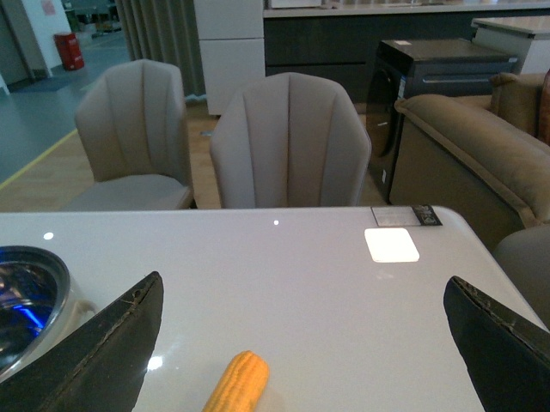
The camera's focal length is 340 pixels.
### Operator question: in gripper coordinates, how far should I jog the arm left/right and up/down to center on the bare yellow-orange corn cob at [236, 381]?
left 5.1 centimeters, then down 28.0 centimeters

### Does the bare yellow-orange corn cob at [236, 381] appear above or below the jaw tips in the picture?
below

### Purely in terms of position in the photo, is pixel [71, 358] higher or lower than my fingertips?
lower

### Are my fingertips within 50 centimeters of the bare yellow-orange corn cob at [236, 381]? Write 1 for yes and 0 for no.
1

